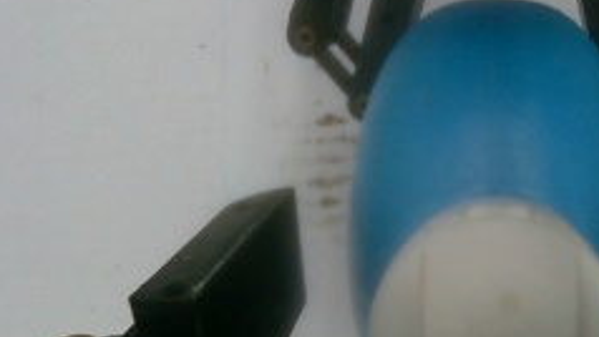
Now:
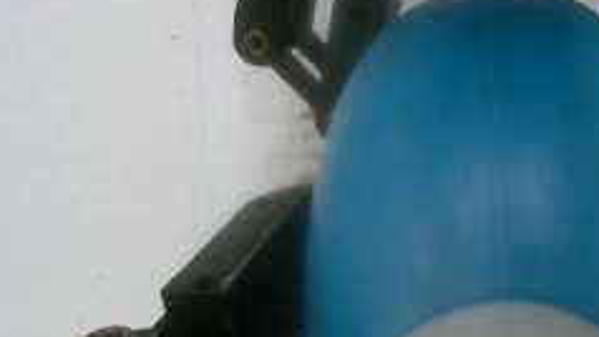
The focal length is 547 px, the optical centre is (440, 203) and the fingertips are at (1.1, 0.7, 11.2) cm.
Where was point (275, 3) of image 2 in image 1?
[323, 7]
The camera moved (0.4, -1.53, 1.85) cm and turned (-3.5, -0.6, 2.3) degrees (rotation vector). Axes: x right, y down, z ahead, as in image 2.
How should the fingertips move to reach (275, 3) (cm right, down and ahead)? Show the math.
In image 1: (323, 7)
Lens distortion: small
With the camera's turn undone = (323, 7) rotated by (3.5, 0.6, -2.3) degrees = (318, -26)
Disparity in x = 318 − 275 = 43 px
Pixels from centre = 318 − 440 = -122 px
Depth = (focal length × move right − pixels from centre × move ahead) ÷ disparity = (547 × 0.4 − (-122) × 1.85) ÷ 43 = (218.8 − (-225.7)) ÷ 43 = 444.5 ÷ 43 = 10.3 cm
Right of the camera = (x − centre x) × depth ÷ focal length = (275 − 440) × 10.3 ÷ 547 = -3.1 cm
Down from the camera = (y − centre y) × depth ÷ focal length = (3 − 203) × 10.3 ÷ 547 = -3.8 cm
Offset = (right, down, depth) − fingertips = (-3.1, -3.8, 10.3) − (1.1, 0.7, 11.2) = (-4.2, -4.5, -0.9) cm
If I closed now, would that point be between the fingertips? no
